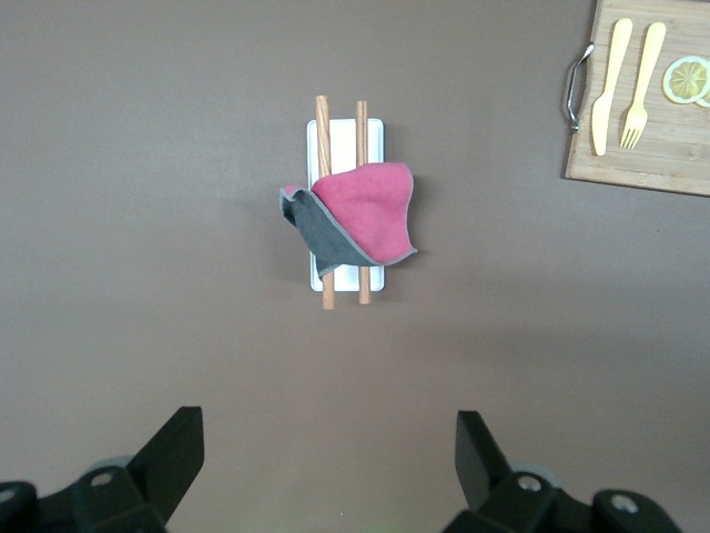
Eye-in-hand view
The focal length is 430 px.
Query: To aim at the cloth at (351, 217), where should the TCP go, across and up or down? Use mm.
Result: right 1 millimetre, up 95 millimetres
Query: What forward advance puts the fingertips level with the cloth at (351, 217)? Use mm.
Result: 344 millimetres
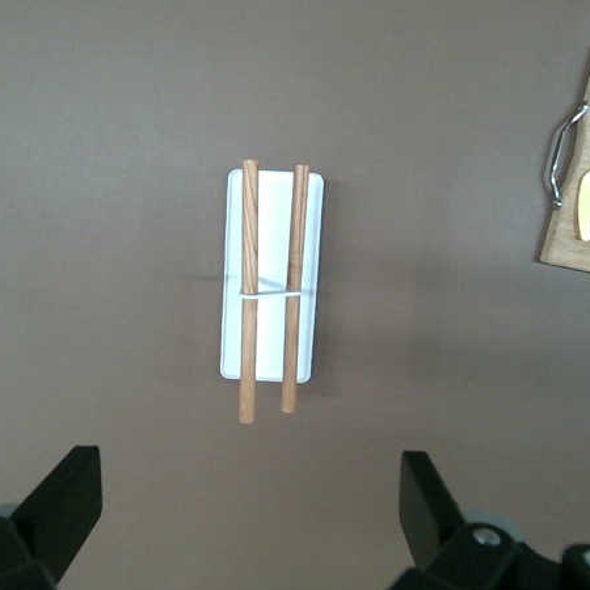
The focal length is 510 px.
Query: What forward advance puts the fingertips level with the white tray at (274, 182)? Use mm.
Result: 418 millimetres
